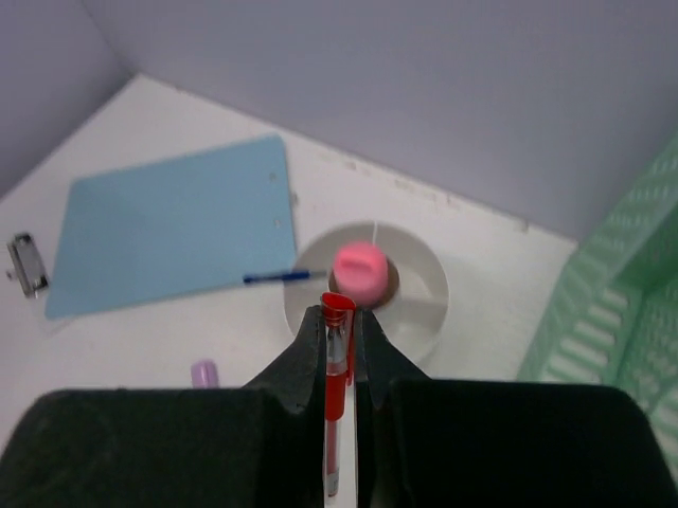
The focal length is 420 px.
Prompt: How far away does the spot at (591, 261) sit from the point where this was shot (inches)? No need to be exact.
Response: 14 inches

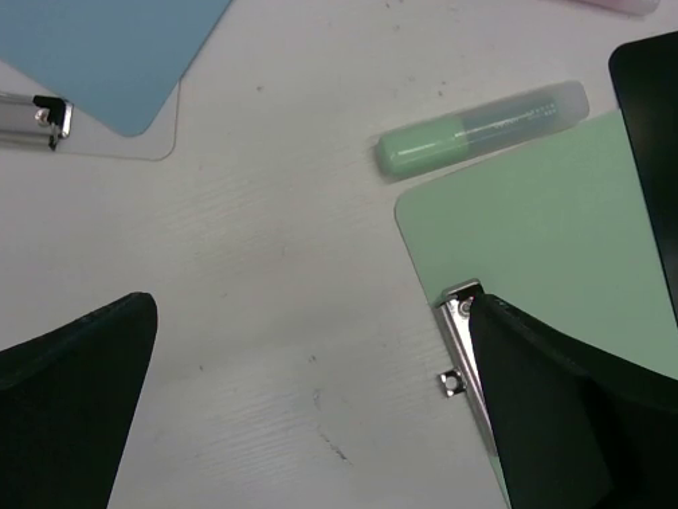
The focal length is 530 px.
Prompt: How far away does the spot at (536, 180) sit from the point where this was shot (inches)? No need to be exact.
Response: 11 inches

